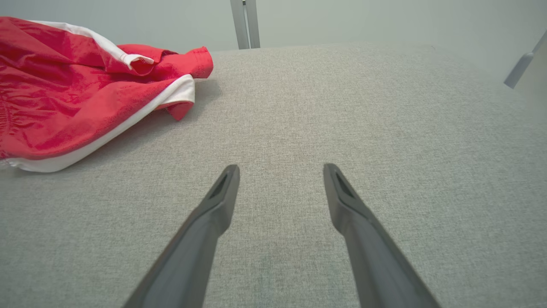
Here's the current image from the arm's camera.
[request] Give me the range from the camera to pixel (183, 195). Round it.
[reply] Looks like 19 cm.
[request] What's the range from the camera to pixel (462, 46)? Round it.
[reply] Roughly 73 cm.
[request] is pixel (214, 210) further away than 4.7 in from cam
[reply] No.
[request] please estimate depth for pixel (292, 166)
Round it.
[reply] Roughly 21 cm from the viewpoint.
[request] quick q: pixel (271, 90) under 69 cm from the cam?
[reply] Yes.
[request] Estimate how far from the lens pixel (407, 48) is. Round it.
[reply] Roughly 40 cm.
